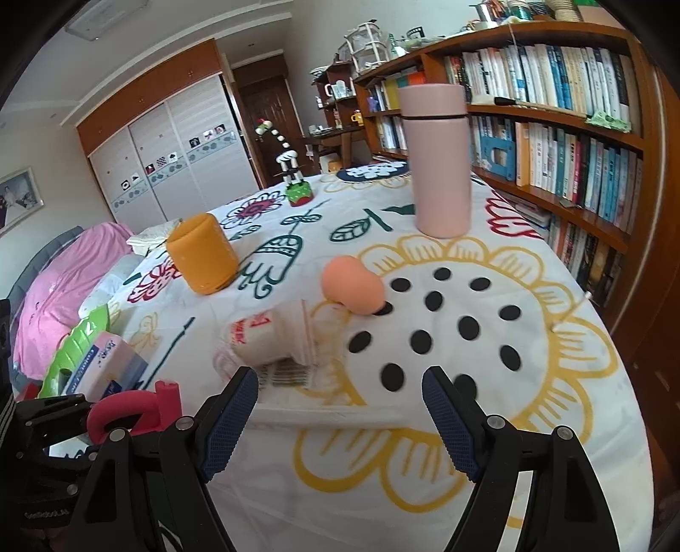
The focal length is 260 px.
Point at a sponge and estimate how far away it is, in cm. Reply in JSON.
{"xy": [350, 288], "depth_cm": 19.2}
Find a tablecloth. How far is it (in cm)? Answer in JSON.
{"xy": [424, 479], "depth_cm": 10.7}
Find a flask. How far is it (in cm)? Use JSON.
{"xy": [440, 161], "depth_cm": 20.3}
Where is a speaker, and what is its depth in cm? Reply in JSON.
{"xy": [202, 255], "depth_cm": 25.2}
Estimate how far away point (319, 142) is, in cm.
156.7
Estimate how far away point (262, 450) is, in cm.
14.0
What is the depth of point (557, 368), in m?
0.123
